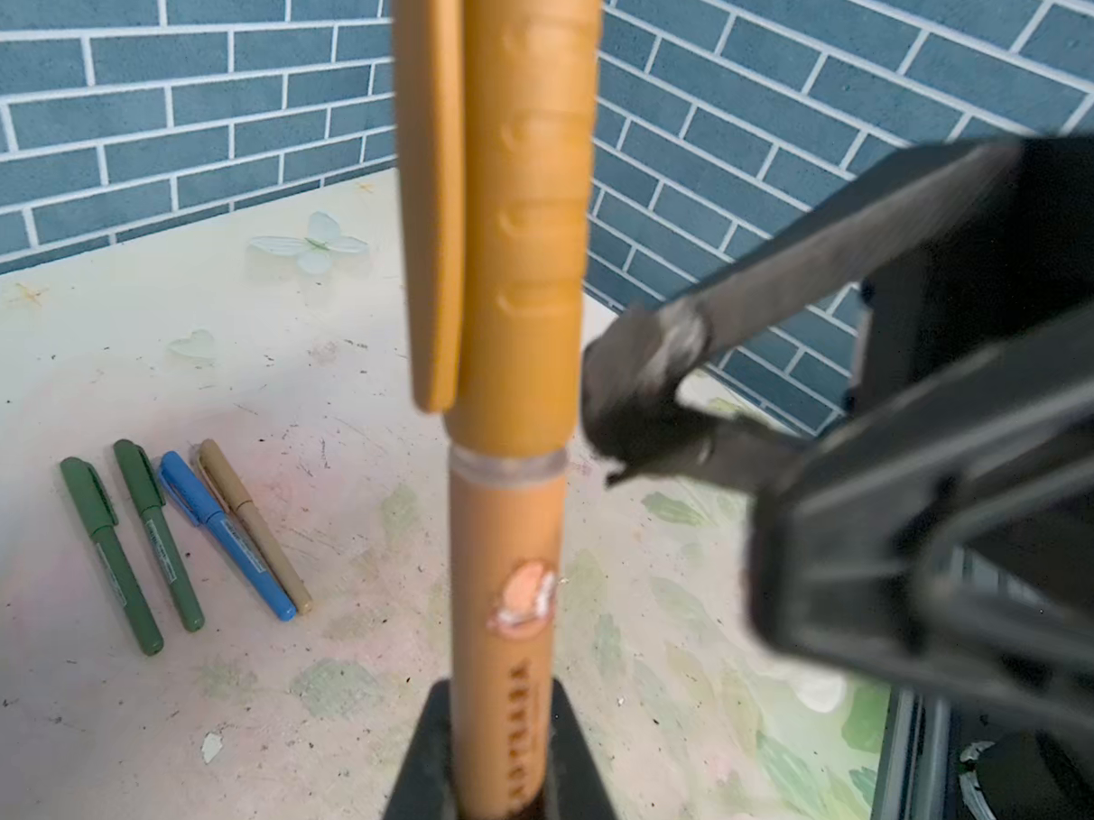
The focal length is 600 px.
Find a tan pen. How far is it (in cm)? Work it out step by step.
Position in the image: (217, 470)
Edges: (200, 445), (310, 610)
Span in pixels = √((310 − 200)² + (610 − 445)²) = 198 px
Actual span ≈ 13.4 cm
Depth = focal length × actual span ÷ span in pixels = 600 × 13.4 ÷ 198 = 40.6 cm
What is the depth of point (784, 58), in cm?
57.4
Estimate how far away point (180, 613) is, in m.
0.346
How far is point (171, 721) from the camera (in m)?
0.312
